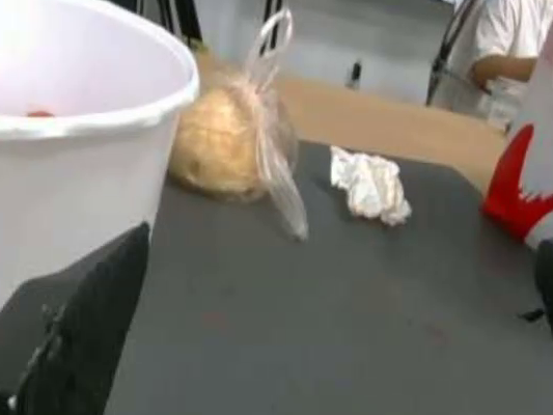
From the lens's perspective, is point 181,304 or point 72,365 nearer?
point 72,365

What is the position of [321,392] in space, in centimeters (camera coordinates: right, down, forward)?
(2.4, 7.2, 25.7)

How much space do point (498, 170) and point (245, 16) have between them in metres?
2.648

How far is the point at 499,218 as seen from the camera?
1.660ft

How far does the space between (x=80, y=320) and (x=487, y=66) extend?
2.091 metres

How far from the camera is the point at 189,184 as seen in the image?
1.271 ft

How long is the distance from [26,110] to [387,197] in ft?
0.904

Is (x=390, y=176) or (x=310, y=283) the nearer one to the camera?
(x=310, y=283)

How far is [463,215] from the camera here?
505 mm

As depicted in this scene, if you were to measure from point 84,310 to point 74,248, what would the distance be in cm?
13.3

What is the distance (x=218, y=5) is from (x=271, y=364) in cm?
285.4

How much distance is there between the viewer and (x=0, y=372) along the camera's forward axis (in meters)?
0.078

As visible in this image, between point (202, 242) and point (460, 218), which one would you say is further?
point (460, 218)

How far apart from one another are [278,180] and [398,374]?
5.85 inches

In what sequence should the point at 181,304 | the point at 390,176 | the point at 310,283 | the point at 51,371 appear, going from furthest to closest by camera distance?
the point at 390,176 > the point at 310,283 > the point at 181,304 > the point at 51,371

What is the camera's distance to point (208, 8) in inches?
115.55

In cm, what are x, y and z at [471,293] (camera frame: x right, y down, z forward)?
(15.1, 4.9, 37.8)

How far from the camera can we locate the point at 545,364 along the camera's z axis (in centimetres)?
32.2

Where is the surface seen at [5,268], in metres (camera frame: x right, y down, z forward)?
(-0.106, 0.018, 0.202)

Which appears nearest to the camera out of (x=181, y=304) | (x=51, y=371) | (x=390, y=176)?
(x=51, y=371)

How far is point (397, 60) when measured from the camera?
3.383 meters

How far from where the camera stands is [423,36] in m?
3.368

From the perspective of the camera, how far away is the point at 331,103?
2.315 feet
